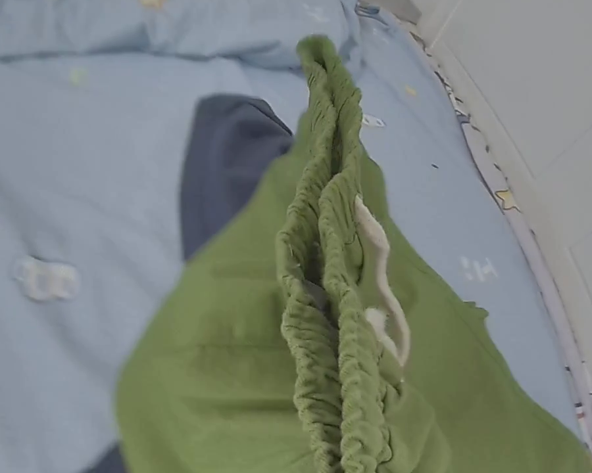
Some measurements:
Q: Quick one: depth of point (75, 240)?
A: 25.0 centimetres
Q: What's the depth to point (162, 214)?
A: 28.4 centimetres
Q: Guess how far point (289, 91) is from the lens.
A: 45.4 centimetres
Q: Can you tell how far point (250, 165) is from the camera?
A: 29.9 centimetres
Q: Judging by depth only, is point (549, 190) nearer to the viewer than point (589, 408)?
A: nope
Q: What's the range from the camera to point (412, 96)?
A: 56.6 centimetres
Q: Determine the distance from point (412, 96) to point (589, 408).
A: 54.4 centimetres
